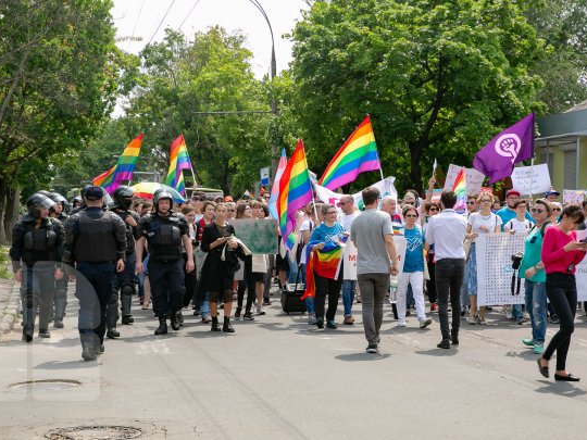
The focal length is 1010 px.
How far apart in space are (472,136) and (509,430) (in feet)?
78.7

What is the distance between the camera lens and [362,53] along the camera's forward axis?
3095 centimetres

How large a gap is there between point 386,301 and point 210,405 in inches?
402

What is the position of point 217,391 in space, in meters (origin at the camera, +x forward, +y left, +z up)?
(8.48, 0.63, -1.43)

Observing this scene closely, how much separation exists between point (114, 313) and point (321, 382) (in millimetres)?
4445

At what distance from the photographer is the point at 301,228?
1641 centimetres

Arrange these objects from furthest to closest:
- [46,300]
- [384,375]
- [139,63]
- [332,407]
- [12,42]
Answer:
1. [139,63]
2. [12,42]
3. [46,300]
4. [384,375]
5. [332,407]

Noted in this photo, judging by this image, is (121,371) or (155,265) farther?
(155,265)

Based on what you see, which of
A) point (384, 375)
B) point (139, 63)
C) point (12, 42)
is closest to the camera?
point (384, 375)

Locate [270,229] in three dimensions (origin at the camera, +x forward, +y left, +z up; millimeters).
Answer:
(15777, 363, -152)

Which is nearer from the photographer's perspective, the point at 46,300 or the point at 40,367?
the point at 40,367

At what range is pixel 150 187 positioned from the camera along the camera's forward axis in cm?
2590

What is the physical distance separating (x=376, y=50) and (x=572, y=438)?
83.3 ft

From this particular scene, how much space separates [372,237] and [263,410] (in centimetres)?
399

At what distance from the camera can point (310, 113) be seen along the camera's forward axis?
3306cm

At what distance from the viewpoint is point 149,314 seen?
15.8 m

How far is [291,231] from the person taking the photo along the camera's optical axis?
1639cm

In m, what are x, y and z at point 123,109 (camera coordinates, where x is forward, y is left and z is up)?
(67.95, 11.36, 7.41)

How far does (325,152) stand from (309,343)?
22.7m

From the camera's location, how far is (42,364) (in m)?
10.2

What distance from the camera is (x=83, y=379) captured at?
9.14 m

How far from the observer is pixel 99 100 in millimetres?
34618

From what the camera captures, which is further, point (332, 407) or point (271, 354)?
point (271, 354)
